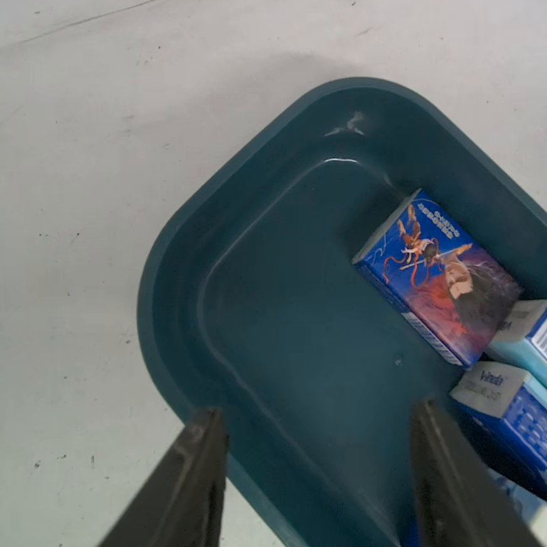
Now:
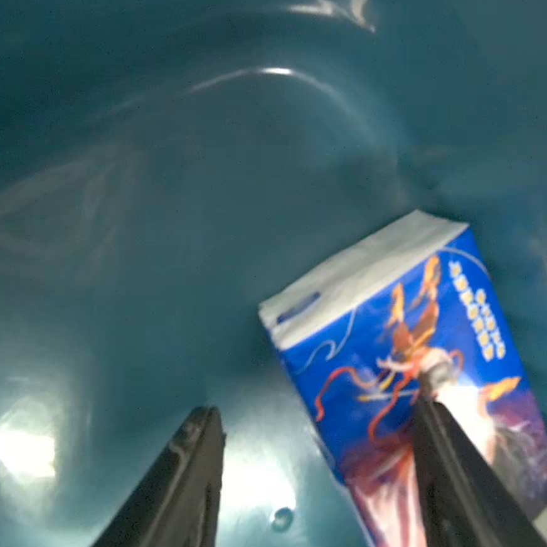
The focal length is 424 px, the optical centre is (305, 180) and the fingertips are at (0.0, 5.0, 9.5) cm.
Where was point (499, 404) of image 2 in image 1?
[463, 256]
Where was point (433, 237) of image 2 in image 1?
[412, 198]
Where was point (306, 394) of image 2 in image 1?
[377, 273]
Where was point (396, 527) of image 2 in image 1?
[440, 325]
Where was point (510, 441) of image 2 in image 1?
[478, 271]
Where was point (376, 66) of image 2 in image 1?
[368, 146]
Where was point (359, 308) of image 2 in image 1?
[389, 232]
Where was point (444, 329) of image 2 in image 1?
[425, 231]
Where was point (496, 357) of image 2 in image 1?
[455, 237]
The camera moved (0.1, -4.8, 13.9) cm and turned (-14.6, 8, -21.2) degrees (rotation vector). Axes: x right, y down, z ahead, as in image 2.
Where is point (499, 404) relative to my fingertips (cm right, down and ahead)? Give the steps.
In image 1: (463, 256)
Lens distortion: small
Corrected for the turn = (463, 256) rotated by (14.6, -8, 21.2) degrees = (380, 187)
Parallax in y = 187 - 404 = -217 px
Pixels from centre = 187 - 180 = 7 px
Depth = (focal length * move down - pixels from centre * move ahead) / parallax = (424 * (-4.8) - 7 * 13.9) / (-217) = (-2035.2 - 97.3) / (-217) = -2132.5 / (-217) = 9.8 cm
Right of the camera: about 4.5 cm
Down from the camera: about 4.9 cm
Offset = (right, down, depth) - fingertips = (4.5, 4.9, 9.8) - (0.0, 5.0, 9.5) = (4.5, -0.1, 0.3) cm
Would the fingertips close on that exact spot? maybe
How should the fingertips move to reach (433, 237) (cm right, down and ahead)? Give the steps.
In image 1: (412, 198)
Lens distortion: small
Corrected for the turn = (412, 198) rotated by (14.6, -8, 21.2) degrees = (359, 118)
Parallax in y = 118 - 237 = -119 px
Pixels from centre = 118 - 180 = -62 px
Depth = (focal length * move down - pixels from centre * move ahead) / parallax = (424 * (-4.8) - (-62) * 13.9) / (-119) = (-2035.2 - (-861.8)) / (-119) = -1173.4 / (-119) = 9.9 cm
Right of the camera = (x - centre x) * depth / focal length = (433 - 305) * 9.9 / 424 = 3.0 cm
Down from the camera = (y - centre y) * depth / focal length = (237 - 180) * 9.9 / 424 = 1.3 cm
Offset = (right, down, depth) - fingertips = (3.0, 1.3, 9.9) - (0.0, 5.0, 9.5) = (3.0, -3.7, 0.4) cm
Would the fingertips close on that exact spot? no
